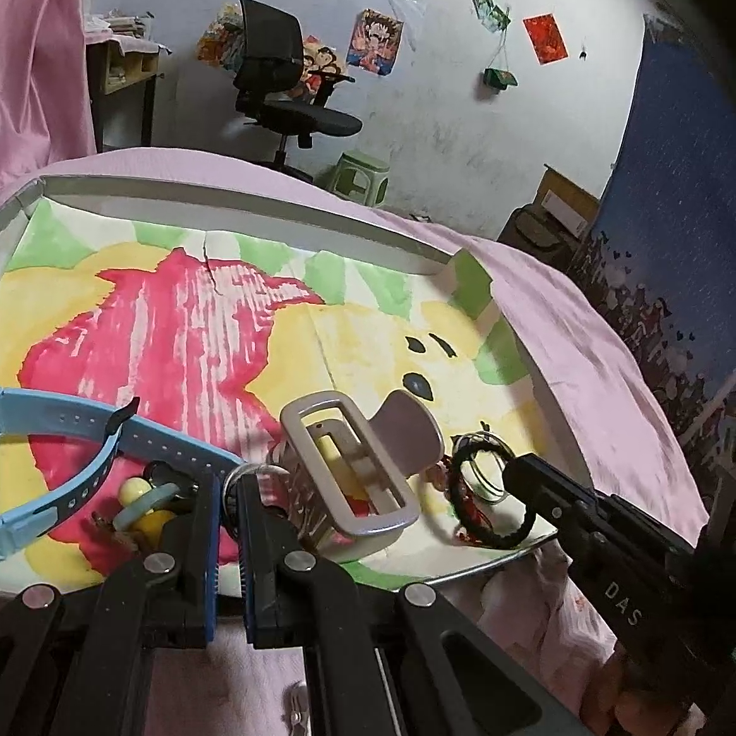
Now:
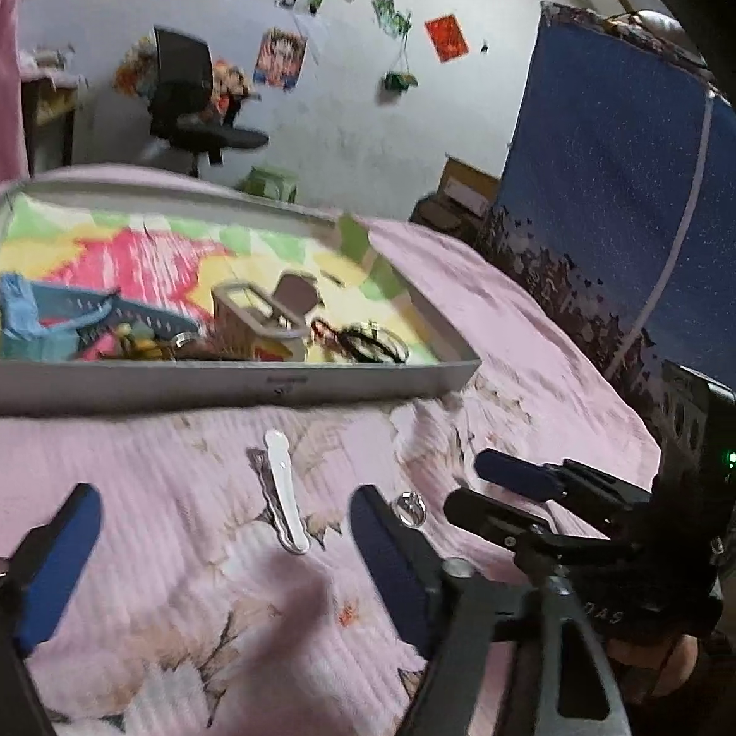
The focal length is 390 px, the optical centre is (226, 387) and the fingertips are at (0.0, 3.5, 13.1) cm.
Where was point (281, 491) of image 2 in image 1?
out of view
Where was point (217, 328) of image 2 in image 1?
[283, 460]
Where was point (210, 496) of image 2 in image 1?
out of view
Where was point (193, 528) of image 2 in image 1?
out of view
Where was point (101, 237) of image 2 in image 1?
[140, 266]
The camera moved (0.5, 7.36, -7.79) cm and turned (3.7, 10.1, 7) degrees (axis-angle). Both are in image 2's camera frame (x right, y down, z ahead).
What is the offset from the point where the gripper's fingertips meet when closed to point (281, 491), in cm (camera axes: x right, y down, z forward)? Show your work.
Match in image 1: out of view, so can't triangulate
Estimated depth ≈ 15.1 cm
Right of the camera ≈ 2.2 cm
Down from the camera ≈ 4.2 cm
From the fingertips = (right, down, depth) - fingertips = (2.2, 4.2, 15.1) - (0.0, 3.5, 13.1) = (2.2, 0.7, 2.0) cm
Between the fingers? no
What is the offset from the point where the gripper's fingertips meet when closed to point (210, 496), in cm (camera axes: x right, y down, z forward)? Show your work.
Match in image 1: out of view, so can't triangulate
Estimated depth ≈ 14.2 cm
Right of the camera = (x - centre x) × depth / focal length = (210 - 226) × 14.2 / 390 = -0.6 cm
Down from the camera = (y - centre y) × depth / focal length = (496 - 387) × 14.2 / 390 = 4.0 cm
From the fingertips = (right, down, depth) - fingertips = (-0.6, 4.0, 14.2) - (0.0, 3.5, 13.1) = (-0.6, 0.5, 1.1) cm
Between the fingers? maybe
